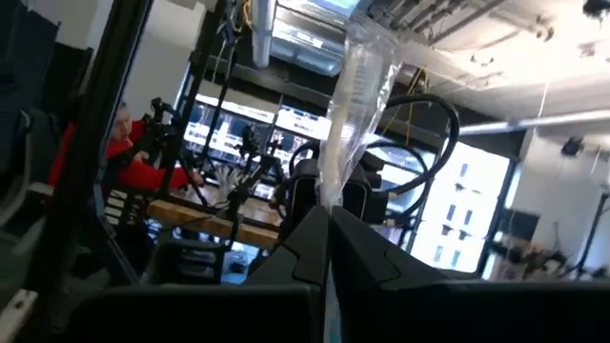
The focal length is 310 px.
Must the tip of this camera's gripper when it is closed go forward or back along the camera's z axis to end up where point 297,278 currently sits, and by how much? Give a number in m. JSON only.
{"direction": "back", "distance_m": 0.049}

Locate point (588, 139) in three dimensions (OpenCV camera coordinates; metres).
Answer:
(3.947, -0.401, 4.246)

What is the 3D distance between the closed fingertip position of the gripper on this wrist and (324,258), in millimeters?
41

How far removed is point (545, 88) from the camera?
3555 mm

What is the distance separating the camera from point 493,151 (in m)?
4.659

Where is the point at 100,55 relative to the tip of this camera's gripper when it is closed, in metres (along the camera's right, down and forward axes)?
(-0.266, -0.161, 0.279)

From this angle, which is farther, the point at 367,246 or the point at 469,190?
the point at 469,190

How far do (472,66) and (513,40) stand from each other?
2.049 feet

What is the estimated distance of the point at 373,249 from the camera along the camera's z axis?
7.3cm

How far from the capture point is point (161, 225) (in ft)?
4.598

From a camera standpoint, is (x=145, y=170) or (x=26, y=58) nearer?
(x=145, y=170)

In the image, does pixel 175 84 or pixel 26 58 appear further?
pixel 175 84

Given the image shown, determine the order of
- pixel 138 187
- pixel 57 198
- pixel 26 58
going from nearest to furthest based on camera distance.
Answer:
pixel 57 198
pixel 138 187
pixel 26 58

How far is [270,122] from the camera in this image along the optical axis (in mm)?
4353

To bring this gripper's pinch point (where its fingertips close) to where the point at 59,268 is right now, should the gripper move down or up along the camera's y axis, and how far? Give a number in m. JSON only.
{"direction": "down", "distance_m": 0.114}

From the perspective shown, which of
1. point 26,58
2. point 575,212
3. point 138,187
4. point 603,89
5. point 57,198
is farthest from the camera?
point 575,212

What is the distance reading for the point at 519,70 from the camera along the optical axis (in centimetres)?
346.4

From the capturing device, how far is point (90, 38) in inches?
116.63

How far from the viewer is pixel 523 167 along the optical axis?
4441 millimetres

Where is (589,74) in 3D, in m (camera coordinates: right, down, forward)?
(2.914, -0.954, 3.127)

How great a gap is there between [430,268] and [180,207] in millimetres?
1544

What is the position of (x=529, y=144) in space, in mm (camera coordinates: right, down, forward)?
(3278, -353, 4451)

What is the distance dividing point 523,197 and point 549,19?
2551 mm

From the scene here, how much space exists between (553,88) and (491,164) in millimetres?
1365

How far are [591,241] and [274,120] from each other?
387.1cm

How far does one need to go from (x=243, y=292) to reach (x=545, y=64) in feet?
13.882

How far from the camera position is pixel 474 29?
125.04 inches
